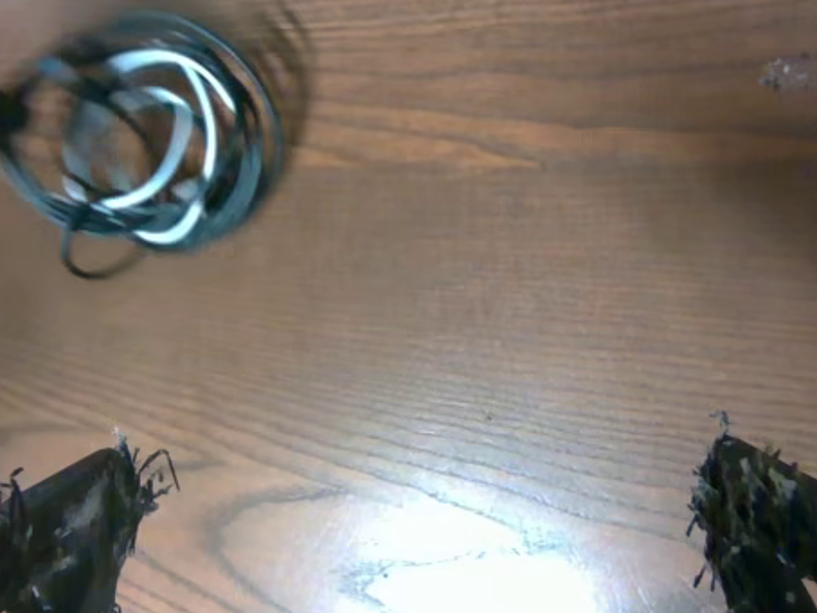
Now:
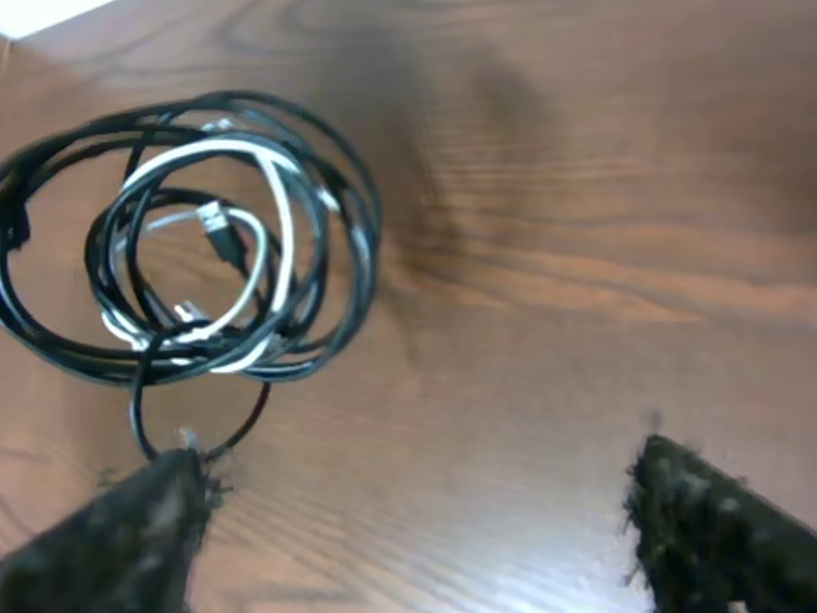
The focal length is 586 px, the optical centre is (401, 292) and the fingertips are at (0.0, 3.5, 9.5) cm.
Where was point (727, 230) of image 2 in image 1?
[557, 78]
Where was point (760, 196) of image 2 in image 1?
[587, 44]
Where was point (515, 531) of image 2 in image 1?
[365, 379]
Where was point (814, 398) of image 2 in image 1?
[625, 228]
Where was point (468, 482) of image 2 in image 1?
[319, 338]
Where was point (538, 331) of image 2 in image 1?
[383, 186]
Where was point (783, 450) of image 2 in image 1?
[598, 277]
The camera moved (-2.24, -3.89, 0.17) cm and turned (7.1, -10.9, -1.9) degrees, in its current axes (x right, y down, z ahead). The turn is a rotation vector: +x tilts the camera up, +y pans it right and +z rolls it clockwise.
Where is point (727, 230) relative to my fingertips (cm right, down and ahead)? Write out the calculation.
Same point in image 1: (557, 78)
Lens distortion: small
Without the rotation = (557, 78) rotated by (-7.1, 10.9, 1.9) degrees = (682, 152)
Shift in y = 152 - 230 = -78 px
Pixels from centre = 152 - 292 = -140 px
Depth = (focal length * move down - pixels from centre * move ahead) / shift = (586 * (-3.89) - (-140) * 0.17) / (-78) = (-2279.54 - (-23.8)) / (-78) = -2255.74 / (-78) = 28.9 cm
Right of the camera ≈ 16.2 cm
Down from the camera ≈ -3.1 cm
Offset = (right, down, depth) - fingertips = (16.2, -3.1, 28.9) - (0.0, 3.5, 9.5) = (16.2, -6.6, 19.4) cm
If I closed now, would that point be between the fingertips? no
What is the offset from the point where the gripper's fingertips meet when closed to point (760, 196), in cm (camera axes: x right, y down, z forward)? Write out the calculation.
Same point in image 1: (587, 44)
Lens distortion: small
Without the rotation = (587, 44) rotated by (-7.1, 10.9, 1.9) degrees = (715, 118)
Shift in y = 118 - 196 = -78 px
Pixels from centre = 118 - 292 = -174 px
Depth = (focal length * move down - pixels from centre * move ahead) / shift = (586 * (-3.89) - (-174) * 0.17) / (-78) = (-2279.54 - (-29.58)) / (-78) = -2249.96 / (-78) = 28.8 cm
Right of the camera ≈ 17.8 cm
Down from the camera ≈ -4.7 cm
Offset = (right, down, depth) - fingertips = (17.8, -4.7, 28.8) - (0.0, 3.5, 9.5) = (17.8, -8.2, 19.3) cm
If I closed now, would that point be between the fingertips? no
